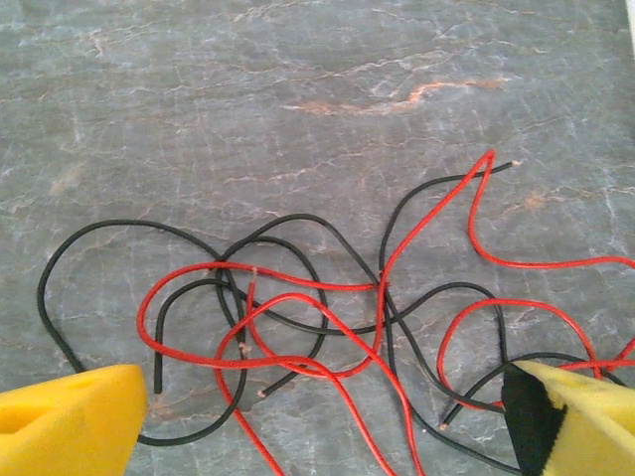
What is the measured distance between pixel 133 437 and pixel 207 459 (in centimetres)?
12.0

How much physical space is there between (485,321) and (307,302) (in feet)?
0.366

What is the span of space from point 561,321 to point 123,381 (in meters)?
0.259

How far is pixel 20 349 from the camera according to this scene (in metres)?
0.197

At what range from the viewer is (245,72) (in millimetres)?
272

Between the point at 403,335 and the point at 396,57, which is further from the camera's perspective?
the point at 396,57

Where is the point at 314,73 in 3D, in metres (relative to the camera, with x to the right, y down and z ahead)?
(-0.002, -0.119, 0.280)

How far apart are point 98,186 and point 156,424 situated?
0.139m

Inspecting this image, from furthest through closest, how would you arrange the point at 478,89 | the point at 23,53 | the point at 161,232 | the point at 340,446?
the point at 478,89 → the point at 23,53 → the point at 161,232 → the point at 340,446

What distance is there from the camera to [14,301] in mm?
203

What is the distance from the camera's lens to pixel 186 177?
24.0 cm

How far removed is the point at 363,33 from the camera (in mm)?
300

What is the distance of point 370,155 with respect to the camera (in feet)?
0.874

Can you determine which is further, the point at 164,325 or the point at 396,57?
the point at 396,57

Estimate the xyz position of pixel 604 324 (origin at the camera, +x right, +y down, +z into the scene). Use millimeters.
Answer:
(187, 56, 255)

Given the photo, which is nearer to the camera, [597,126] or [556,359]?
[556,359]

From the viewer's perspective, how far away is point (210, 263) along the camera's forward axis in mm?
217

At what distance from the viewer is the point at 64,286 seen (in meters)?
0.210

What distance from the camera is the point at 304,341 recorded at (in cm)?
22.1

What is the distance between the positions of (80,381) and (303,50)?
0.267 meters

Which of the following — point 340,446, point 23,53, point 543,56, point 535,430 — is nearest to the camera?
point 535,430

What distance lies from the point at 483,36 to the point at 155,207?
0.288m

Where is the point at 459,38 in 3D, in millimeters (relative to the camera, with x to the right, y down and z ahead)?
(114, -161, 314)
